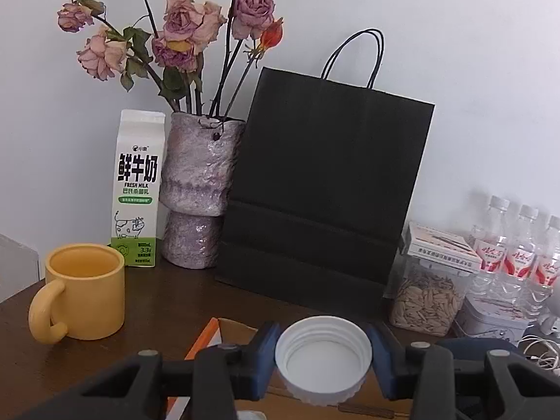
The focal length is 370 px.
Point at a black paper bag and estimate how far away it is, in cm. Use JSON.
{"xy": [328, 157], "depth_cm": 49.4}
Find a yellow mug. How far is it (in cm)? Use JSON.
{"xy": [81, 296], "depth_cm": 30.3}
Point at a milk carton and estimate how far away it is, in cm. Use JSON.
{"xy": [141, 133], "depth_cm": 45.5}
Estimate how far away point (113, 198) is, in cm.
45.9
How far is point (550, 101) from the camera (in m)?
0.53
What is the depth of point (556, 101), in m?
0.52
